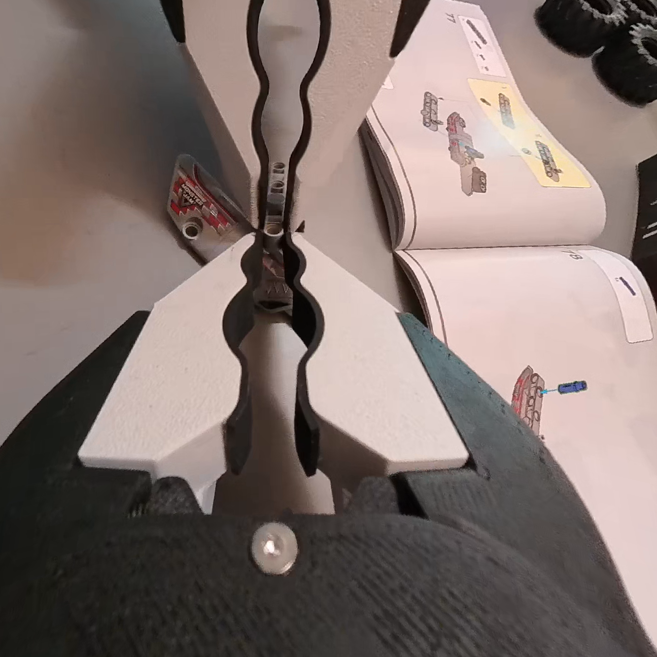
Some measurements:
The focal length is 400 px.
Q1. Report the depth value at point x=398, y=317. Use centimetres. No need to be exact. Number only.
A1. 10

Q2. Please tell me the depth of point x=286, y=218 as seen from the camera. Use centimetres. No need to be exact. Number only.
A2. 14

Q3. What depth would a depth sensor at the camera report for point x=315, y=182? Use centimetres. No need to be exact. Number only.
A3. 13

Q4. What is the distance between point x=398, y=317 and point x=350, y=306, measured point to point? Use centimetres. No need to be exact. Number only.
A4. 1

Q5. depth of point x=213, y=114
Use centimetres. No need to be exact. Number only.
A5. 11

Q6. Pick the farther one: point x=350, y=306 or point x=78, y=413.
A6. point x=350, y=306

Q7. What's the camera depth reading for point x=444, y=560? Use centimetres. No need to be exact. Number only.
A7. 6

